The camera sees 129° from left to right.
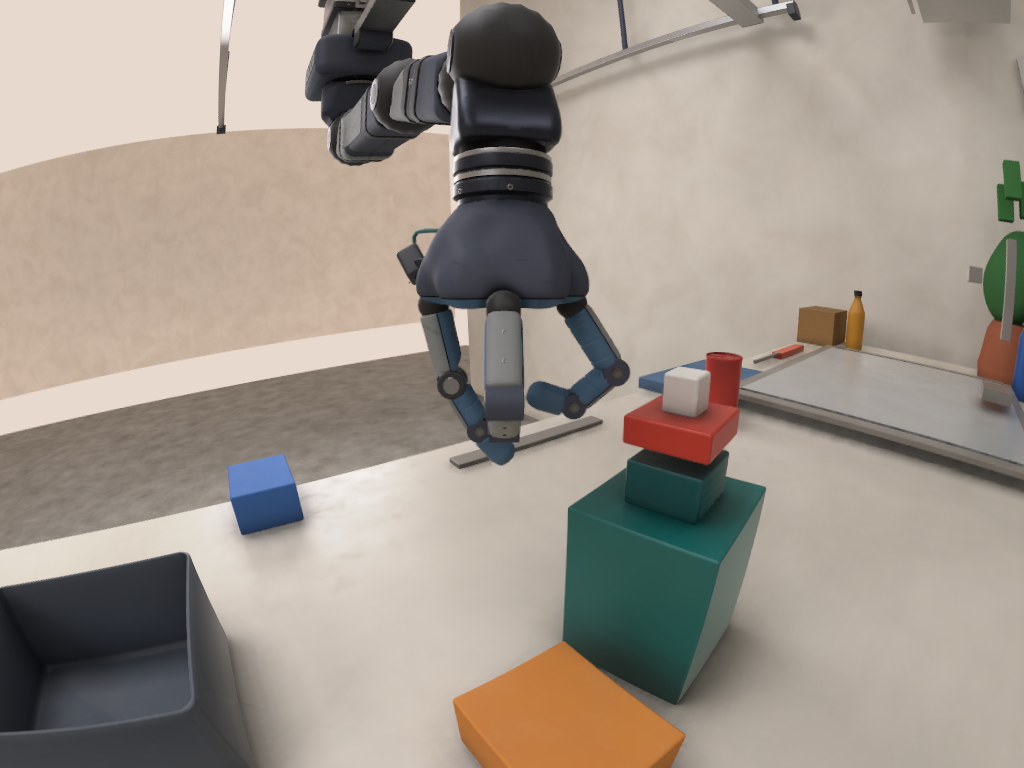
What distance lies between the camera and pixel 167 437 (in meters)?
3.196

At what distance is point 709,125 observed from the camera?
1863 millimetres

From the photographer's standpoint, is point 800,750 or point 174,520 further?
point 174,520

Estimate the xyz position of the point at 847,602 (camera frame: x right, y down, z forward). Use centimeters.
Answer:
(29.9, 19.5, 29.3)

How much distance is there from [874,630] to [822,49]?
221.1 centimetres

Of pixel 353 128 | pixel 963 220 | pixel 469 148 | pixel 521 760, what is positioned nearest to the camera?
pixel 521 760

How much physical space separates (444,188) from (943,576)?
10.182 metres

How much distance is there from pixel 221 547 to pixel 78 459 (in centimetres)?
411.9

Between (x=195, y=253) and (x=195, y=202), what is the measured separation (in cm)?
95.4

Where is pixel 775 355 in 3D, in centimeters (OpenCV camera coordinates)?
(78.5, -8.5, 119.4)

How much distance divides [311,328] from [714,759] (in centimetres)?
912.6

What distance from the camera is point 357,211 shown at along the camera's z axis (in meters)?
8.267

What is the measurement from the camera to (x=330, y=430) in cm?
339.7

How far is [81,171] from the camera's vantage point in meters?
4.832

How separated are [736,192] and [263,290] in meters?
8.136

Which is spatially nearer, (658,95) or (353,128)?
(353,128)

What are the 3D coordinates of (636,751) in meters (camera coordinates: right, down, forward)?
(0.061, 0.180, 0.165)

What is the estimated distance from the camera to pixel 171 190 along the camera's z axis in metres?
6.042

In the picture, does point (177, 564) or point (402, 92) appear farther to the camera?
point (402, 92)

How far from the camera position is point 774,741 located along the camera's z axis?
0.624ft

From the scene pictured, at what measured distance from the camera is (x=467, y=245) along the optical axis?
22.7 centimetres

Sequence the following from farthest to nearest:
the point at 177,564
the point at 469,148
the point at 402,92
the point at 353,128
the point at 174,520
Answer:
the point at 353,128 → the point at 174,520 → the point at 402,92 → the point at 177,564 → the point at 469,148

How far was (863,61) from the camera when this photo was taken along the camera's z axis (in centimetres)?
113.4
